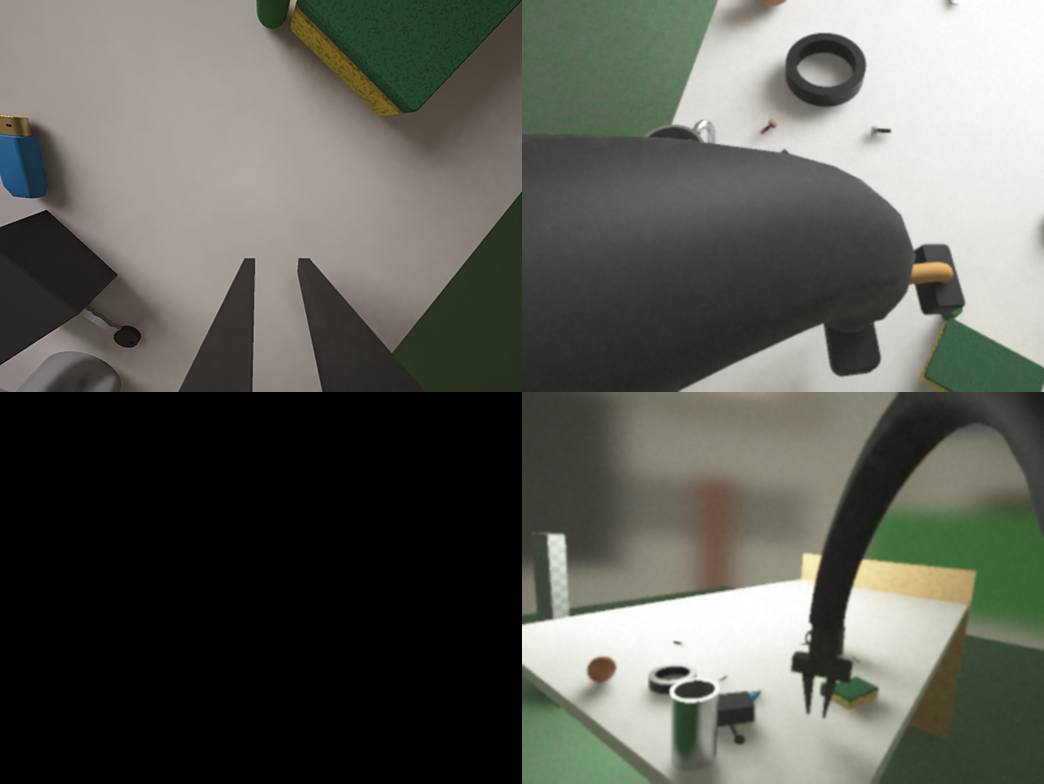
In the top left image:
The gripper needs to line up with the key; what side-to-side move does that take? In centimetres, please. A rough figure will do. 12 centimeters to the left.
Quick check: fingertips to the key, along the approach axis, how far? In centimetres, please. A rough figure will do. 2 centimeters.
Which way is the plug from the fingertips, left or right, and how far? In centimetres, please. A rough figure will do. 13 centimeters to the left.
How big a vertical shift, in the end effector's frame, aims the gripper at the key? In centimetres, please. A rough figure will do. 8 centimeters down.
